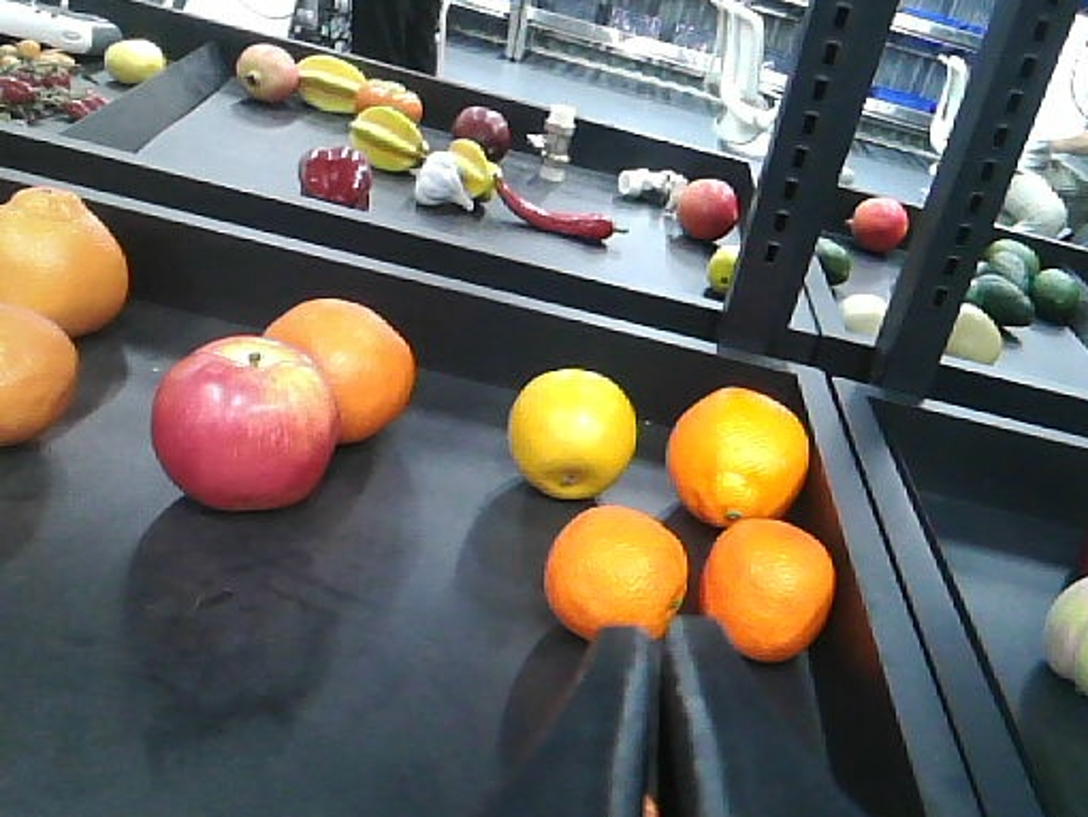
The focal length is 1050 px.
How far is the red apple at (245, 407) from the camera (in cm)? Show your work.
Real size ~ 9.6 cm
Opposite edges: (245, 335), (245, 508)
Size in pixels = 508 - 335 = 173 px
Distance = focal length * real size / size in pixels = 1050 * 9.6 / 173 = 58.3 cm
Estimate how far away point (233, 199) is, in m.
0.869
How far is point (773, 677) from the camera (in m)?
0.570
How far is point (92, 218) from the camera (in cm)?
69.9
